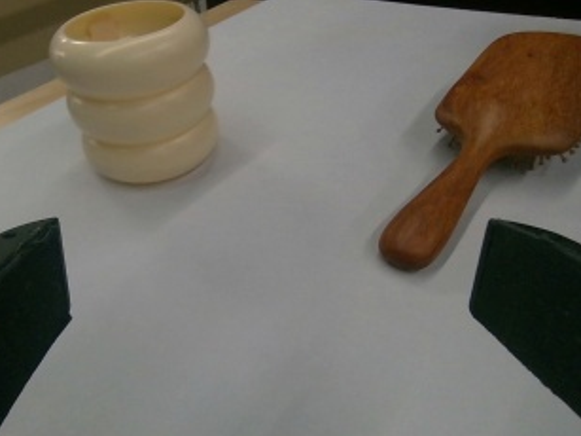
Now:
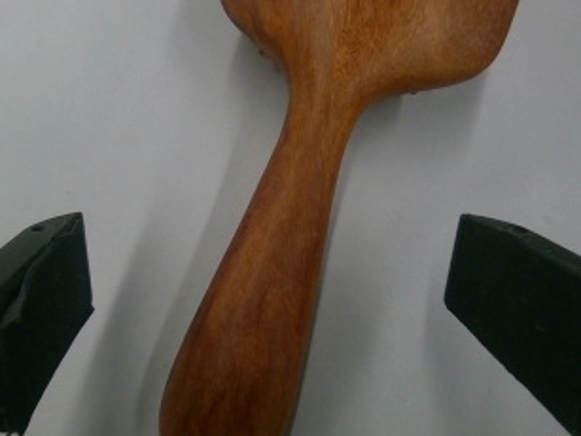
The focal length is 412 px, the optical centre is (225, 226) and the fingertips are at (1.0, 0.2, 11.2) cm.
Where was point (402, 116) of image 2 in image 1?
[524, 181]
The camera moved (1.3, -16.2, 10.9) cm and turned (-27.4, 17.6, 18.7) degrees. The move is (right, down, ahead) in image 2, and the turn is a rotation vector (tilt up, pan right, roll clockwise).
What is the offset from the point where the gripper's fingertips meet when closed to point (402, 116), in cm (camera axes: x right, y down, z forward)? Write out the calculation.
Same point in image 1: (524, 181)
Lens distortion: small
Corrected for the turn = (524, 181) rotated by (27.4, -17.6, -18.7) degrees = (343, -106)
Parallax in y = -106 − 116 = -222 px
Pixels from centre = -106 − 226 = -332 px
Depth = (focal length × move down − pixels from centre × move ahead) / parallax = (412 × (-16.2) − (-332) × 10.9) / (-222) = (-6674.4 − (-3618.8)) / (-222) = -3055.6 / (-222) = 13.8 cm
Right of the camera = (x − centre x) × depth / focal length = (402 − 225) × 13.8 / 412 = 5.9 cm
Down from the camera = (y − centre y) × depth / focal length = (116 − 226) × 13.8 / 412 = -3.7 cm
From the fingertips = (right, down, depth) − fingertips = (5.9, -3.7, 13.8) − (1.0, 0.2, 11.2) = (4.9, -3.9, 2.6) cm
Between the fingers? no
